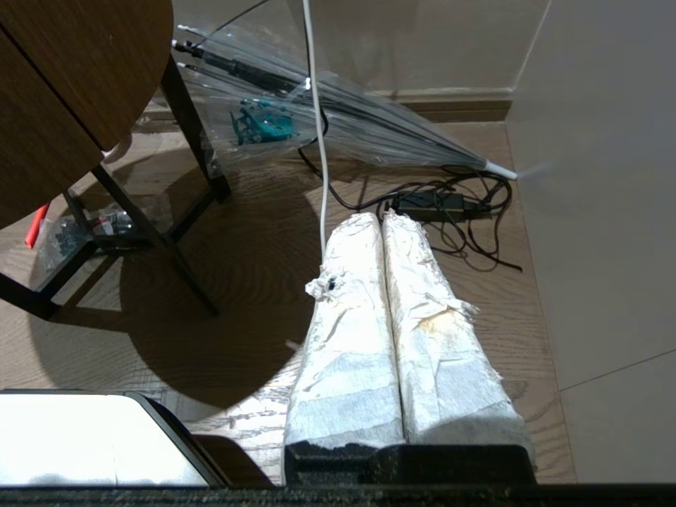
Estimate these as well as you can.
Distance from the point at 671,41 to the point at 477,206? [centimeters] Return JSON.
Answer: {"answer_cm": 39.1}
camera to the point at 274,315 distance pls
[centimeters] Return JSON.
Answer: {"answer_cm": 73.7}
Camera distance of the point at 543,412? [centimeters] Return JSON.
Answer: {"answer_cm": 65.5}
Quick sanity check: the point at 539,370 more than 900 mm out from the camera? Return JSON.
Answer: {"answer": false}
